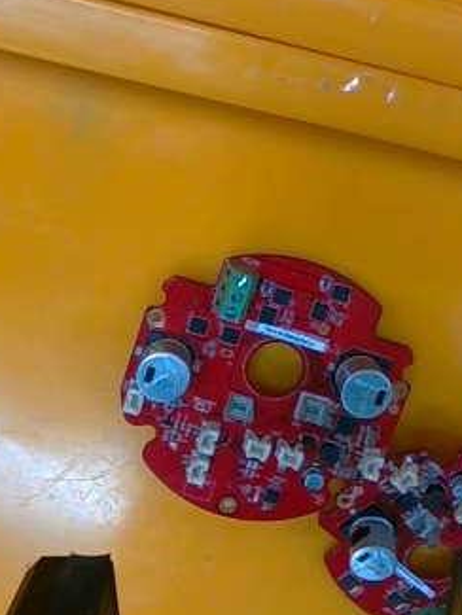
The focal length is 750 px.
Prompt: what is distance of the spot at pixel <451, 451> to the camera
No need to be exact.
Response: The camera sees the spot at pixel <451, 451> at a depth of 27 cm.

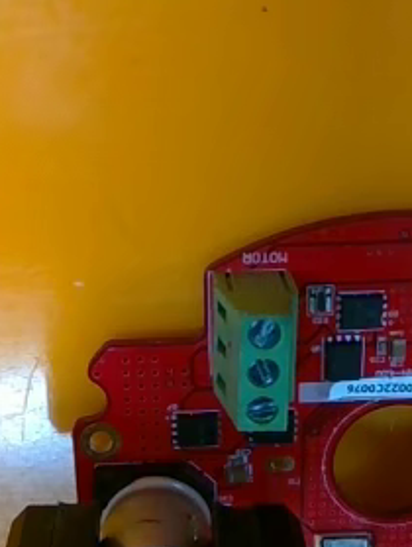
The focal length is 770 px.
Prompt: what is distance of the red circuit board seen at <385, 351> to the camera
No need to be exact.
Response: The camera sees the red circuit board seen at <385, 351> at a depth of 11 cm.

